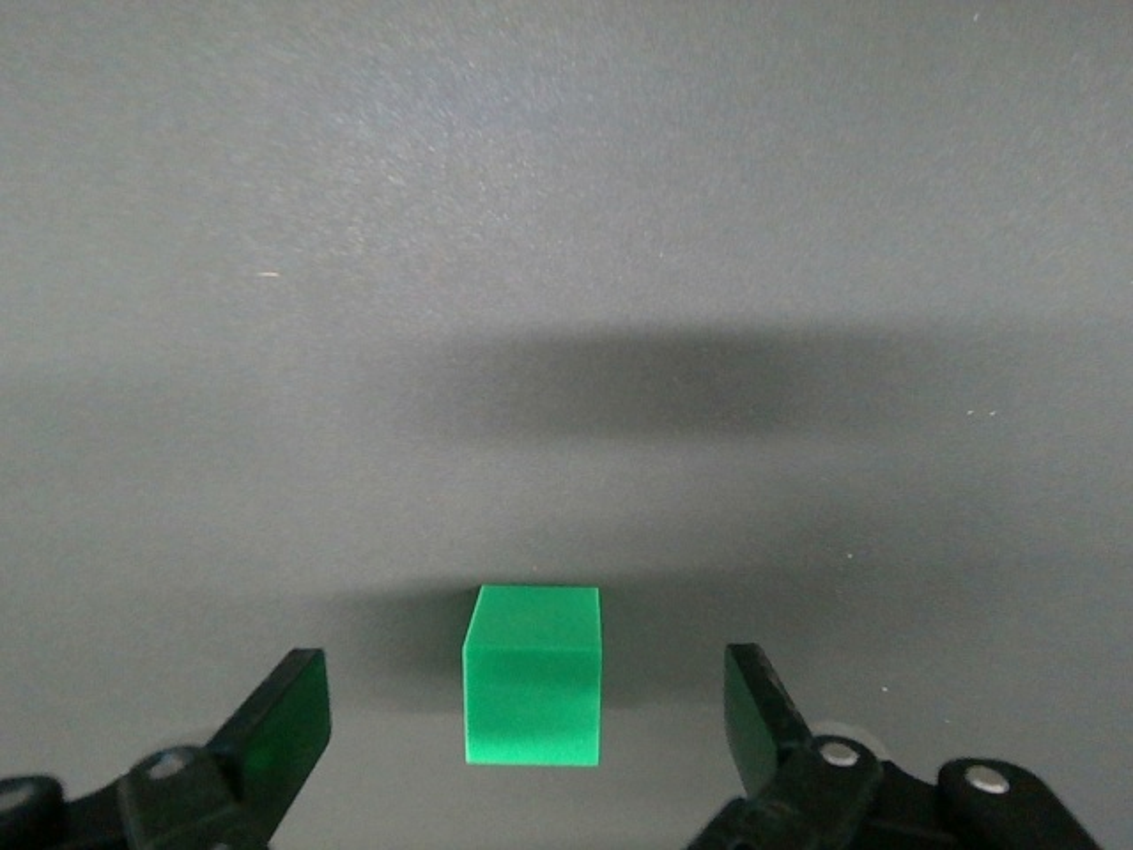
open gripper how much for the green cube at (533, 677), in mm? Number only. 34
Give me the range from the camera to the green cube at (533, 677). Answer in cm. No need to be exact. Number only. 17
